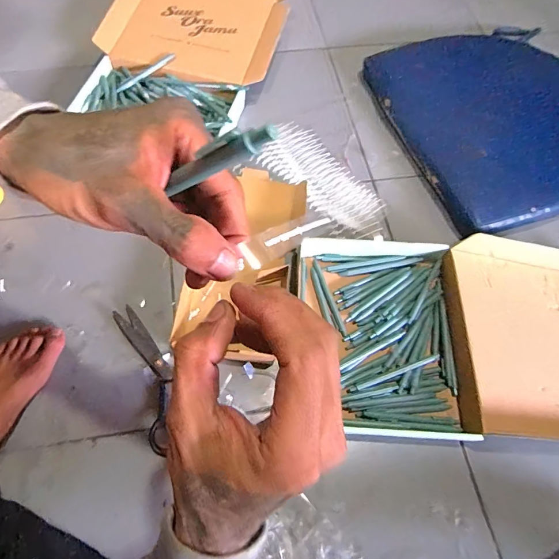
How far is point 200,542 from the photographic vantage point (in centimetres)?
18.0

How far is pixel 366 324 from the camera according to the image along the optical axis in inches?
24.27

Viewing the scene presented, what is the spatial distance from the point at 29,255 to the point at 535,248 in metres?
0.849

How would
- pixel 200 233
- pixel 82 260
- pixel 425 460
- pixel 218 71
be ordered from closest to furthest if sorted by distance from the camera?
1. pixel 200 233
2. pixel 425 460
3. pixel 82 260
4. pixel 218 71

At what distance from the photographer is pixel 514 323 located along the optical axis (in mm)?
618

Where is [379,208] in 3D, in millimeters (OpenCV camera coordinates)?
(184, -131, 728)

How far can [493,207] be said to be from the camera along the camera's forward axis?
0.705 m

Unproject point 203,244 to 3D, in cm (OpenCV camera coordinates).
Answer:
(-3.5, -1.6, 17.3)

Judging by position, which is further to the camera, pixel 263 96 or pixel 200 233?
pixel 263 96

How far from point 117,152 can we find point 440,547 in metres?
0.575

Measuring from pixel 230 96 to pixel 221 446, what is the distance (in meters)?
0.755

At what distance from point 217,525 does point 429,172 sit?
73.9 cm

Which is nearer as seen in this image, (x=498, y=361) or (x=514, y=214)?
(x=498, y=361)

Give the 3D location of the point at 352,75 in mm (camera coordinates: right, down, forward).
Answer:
(155, -443, 859)

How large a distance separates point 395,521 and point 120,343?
0.471 metres

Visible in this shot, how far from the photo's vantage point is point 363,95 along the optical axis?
33.13 inches

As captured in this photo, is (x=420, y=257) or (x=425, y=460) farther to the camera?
(x=420, y=257)

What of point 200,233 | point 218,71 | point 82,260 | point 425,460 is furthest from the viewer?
point 218,71

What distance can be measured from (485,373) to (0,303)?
76.1cm

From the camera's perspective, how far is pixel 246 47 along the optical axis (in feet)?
2.636

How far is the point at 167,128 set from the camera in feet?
0.606

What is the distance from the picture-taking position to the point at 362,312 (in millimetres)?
626

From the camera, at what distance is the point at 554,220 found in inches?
28.95
